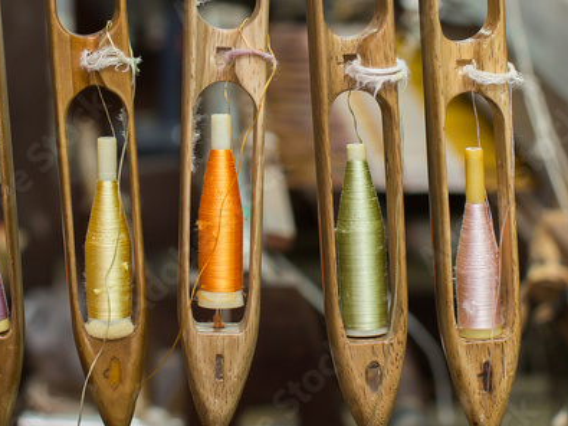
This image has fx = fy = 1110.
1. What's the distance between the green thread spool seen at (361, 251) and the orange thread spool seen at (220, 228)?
0.068 metres
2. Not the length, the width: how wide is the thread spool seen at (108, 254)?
0.022 metres
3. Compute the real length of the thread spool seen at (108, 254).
0.095 metres
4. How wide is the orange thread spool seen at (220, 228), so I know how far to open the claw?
0.020 metres
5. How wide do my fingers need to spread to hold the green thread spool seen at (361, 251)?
0.022 metres
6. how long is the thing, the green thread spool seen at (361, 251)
0.091 metres
